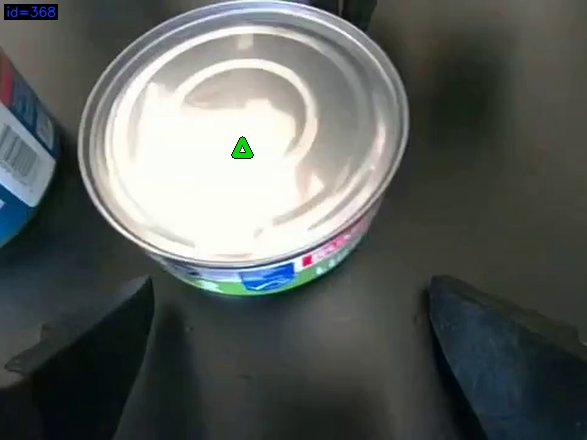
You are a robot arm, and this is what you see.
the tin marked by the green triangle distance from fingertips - 4.3 cm.
